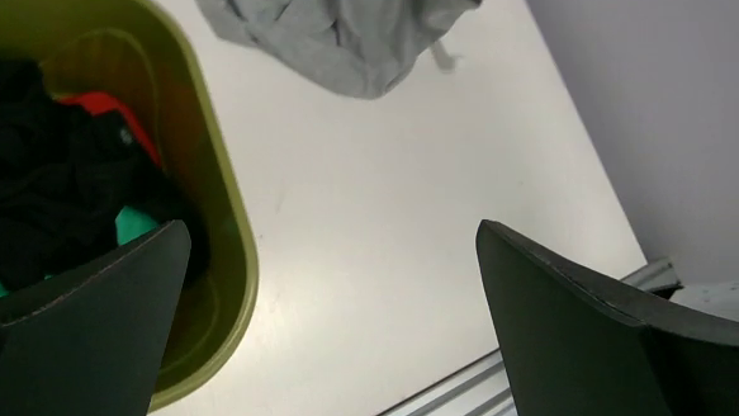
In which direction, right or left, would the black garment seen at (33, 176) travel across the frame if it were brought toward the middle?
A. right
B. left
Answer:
A
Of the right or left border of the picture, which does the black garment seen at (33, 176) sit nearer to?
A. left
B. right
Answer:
A
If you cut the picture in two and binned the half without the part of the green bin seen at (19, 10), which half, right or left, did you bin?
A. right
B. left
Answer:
A
